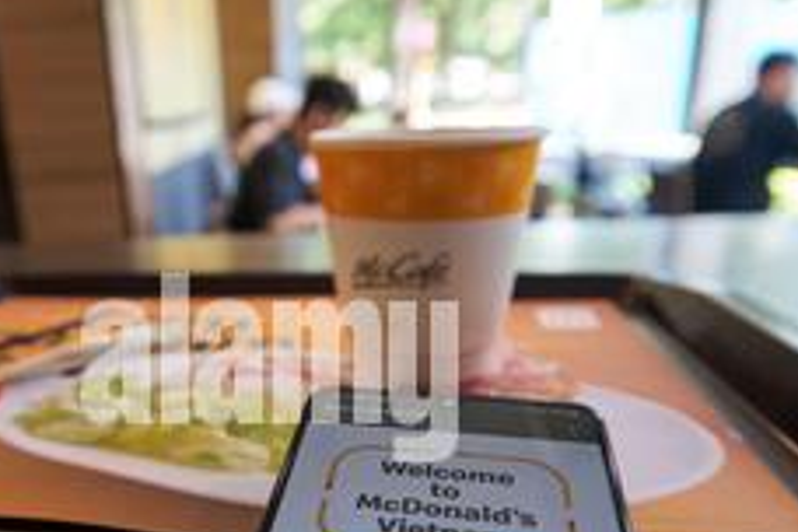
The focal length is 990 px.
Quick one: depth of pixel (439, 323)? (in mm) Leave out the unit.
Answer:
318
Find the distance between the paper coffee cup @ (432, 225) and pixel (411, 180). (in mm) Leave out the unit.
Answer:
15
Given the paper coffee cup and pixel (358, 411), return the one closer to the camera.
Answer:
pixel (358, 411)
So is pixel (411, 180) further from the camera than 470 millimeters, would you say? Answer yes or no.
Answer:
no
What's the depth to pixel (362, 418)? (in mm) Leave out the unit.
Answer:
231
